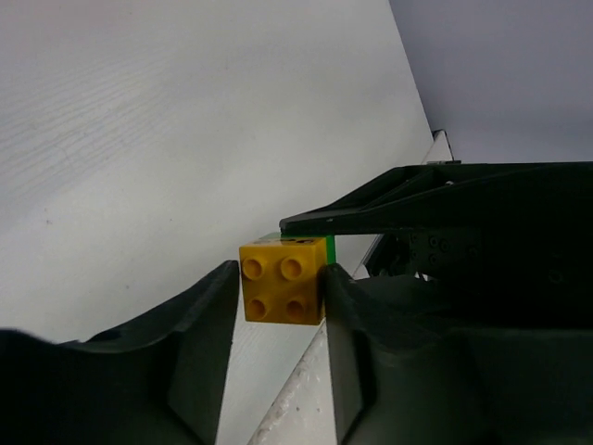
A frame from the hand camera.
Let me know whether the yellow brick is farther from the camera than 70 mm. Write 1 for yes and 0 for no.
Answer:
1
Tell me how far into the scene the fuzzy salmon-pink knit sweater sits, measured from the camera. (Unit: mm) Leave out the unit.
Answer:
Not in this picture.
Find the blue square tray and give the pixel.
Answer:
Not visible.
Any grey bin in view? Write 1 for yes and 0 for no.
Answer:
0
